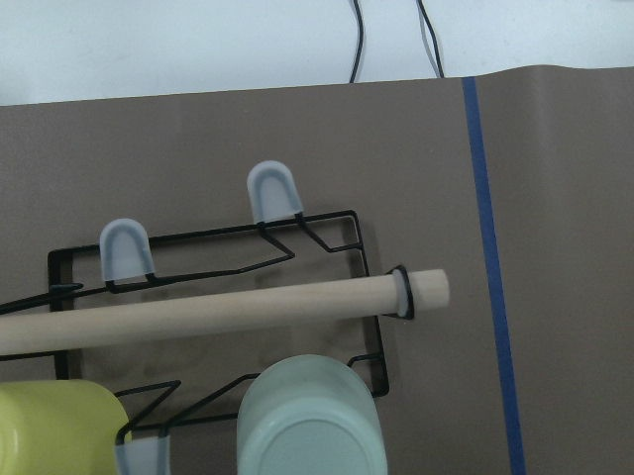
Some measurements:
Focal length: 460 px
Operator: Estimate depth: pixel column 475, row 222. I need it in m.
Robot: 0.347 m
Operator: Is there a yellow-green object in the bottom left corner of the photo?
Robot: Yes, there is
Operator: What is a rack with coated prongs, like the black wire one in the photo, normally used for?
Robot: Holding or drying cups
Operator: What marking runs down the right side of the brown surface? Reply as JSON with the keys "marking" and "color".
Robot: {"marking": "straight stripe", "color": "blue"}
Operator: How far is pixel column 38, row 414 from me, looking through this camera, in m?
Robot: 0.190 m
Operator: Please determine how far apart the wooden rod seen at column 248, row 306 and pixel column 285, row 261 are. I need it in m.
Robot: 0.183 m
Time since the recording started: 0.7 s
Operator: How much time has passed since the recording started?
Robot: 0.7 s
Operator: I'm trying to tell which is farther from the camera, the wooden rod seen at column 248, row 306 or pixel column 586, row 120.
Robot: pixel column 586, row 120
